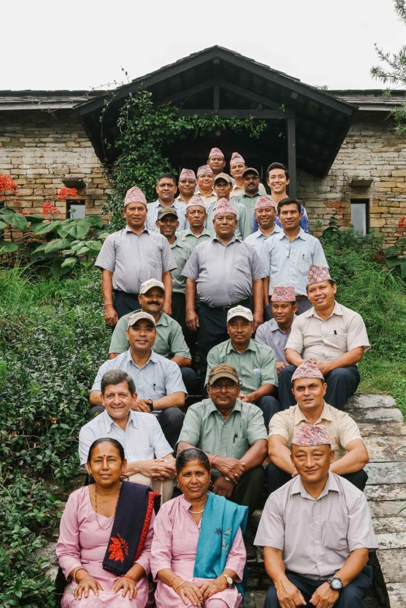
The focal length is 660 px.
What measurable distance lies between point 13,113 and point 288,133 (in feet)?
18.5

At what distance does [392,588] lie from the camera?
3488mm

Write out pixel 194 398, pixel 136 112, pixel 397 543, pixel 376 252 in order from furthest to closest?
pixel 376 252, pixel 136 112, pixel 194 398, pixel 397 543

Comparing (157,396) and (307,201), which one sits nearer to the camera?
(157,396)

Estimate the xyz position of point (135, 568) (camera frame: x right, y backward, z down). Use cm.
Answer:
(-36, -343, 140)

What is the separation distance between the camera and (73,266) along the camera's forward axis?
33.3 feet

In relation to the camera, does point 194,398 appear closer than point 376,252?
Yes

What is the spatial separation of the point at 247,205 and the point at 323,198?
6062mm

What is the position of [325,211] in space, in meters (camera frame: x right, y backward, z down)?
(2.44, -13.03, -1.84)

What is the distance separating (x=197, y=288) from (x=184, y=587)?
307 centimetres

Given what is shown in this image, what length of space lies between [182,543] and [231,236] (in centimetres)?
307

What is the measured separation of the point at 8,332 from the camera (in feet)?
20.3

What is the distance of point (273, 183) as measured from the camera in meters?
6.75

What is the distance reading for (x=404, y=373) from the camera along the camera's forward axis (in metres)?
6.57

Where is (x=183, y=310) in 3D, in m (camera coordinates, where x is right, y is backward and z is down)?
(-0.19, -6.51, 0.07)

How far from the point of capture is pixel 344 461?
3.75 meters

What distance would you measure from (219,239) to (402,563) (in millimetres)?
3171

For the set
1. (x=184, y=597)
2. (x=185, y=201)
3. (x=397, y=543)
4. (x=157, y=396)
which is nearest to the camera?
(x=184, y=597)

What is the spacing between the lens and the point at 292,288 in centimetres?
533

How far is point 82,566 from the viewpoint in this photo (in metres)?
3.42

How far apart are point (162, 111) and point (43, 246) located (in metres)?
2.86

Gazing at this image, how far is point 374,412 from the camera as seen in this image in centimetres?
545

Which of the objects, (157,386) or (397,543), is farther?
(157,386)
